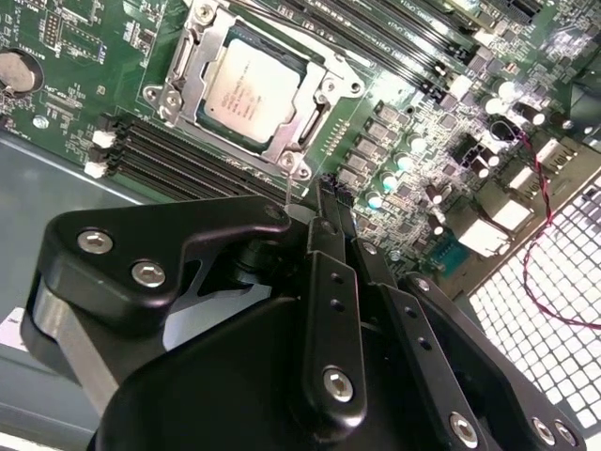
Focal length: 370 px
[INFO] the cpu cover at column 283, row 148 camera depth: 8 inches.
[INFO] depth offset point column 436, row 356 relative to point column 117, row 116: -5 inches.
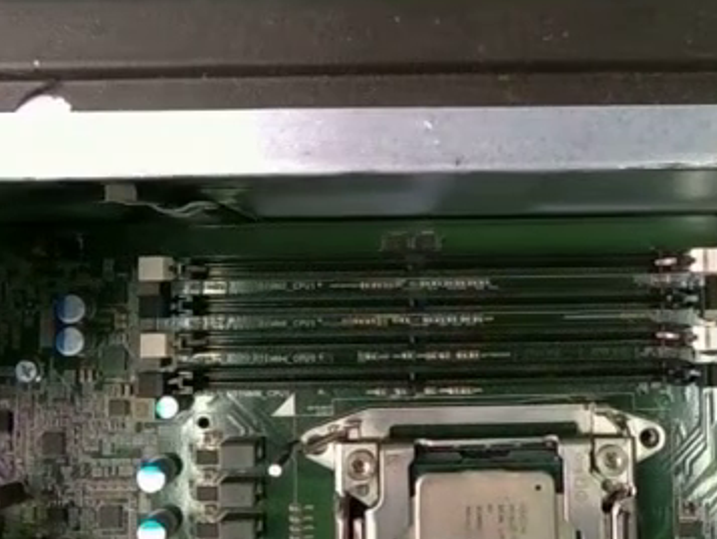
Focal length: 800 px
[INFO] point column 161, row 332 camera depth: 8 inches.
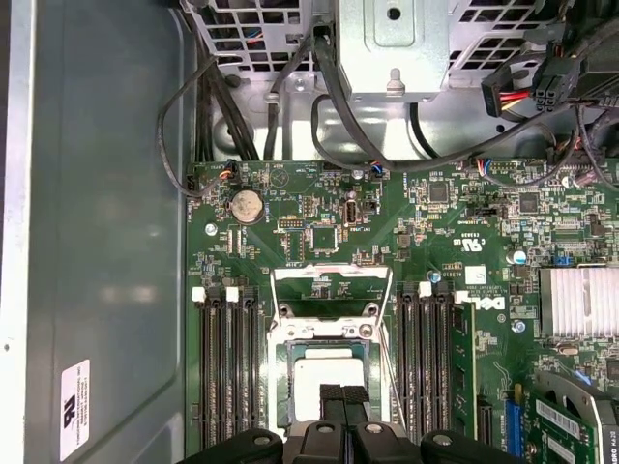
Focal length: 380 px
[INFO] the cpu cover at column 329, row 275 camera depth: 10 inches.
